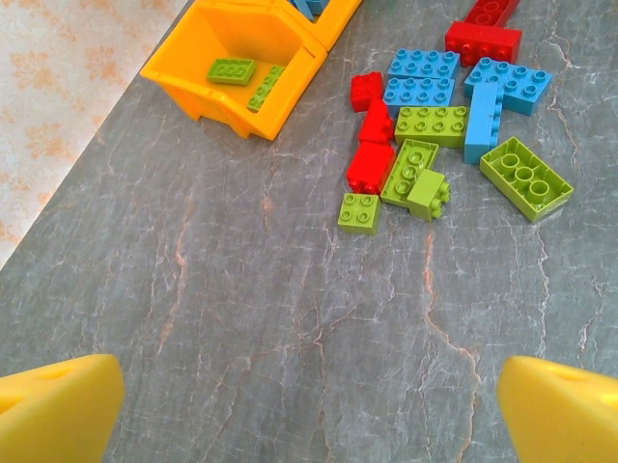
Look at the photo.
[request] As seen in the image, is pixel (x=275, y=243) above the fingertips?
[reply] Yes
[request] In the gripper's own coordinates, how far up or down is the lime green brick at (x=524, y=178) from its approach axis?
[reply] Down 2.2cm
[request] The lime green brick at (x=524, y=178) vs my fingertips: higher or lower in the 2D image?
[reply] Higher
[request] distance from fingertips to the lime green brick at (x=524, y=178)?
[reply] 28.6cm
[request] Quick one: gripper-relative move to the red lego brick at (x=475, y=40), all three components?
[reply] Right 15.2cm; up 8.0cm; forward 32.4cm
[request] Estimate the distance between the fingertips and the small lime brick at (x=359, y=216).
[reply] 25.0cm
